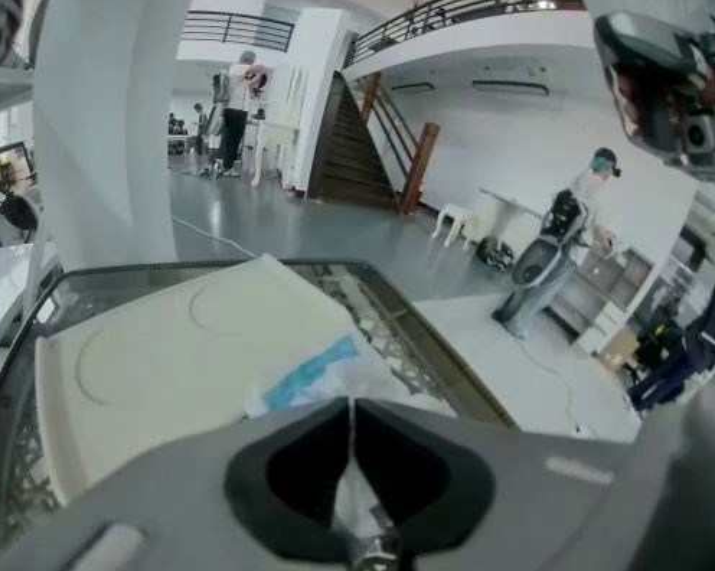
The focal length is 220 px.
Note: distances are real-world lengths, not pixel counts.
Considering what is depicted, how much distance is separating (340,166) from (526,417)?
128.65 inches

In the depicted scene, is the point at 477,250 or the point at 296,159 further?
the point at 477,250

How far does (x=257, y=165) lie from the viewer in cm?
218.2

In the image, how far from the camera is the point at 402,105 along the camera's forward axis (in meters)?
4.493

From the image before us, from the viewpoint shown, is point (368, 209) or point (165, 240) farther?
point (368, 209)

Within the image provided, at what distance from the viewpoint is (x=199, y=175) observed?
2.261m

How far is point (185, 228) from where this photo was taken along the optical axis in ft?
3.615

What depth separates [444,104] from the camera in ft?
11.642

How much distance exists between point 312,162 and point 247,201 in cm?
81.9

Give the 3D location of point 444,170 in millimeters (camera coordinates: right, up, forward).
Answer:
(1714, 2244, 3880)

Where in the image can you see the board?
[147, 374]

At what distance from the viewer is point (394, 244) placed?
5.967 feet

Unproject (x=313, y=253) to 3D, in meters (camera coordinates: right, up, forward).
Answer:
(-0.258, 0.194, 1.262)

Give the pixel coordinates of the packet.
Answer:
(306,378)

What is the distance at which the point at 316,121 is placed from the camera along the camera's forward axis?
6.192ft

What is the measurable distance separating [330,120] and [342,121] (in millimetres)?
1823

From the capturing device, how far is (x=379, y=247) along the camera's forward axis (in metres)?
1.669

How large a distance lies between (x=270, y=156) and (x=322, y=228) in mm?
2503

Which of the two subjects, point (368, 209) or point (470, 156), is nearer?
point (368, 209)
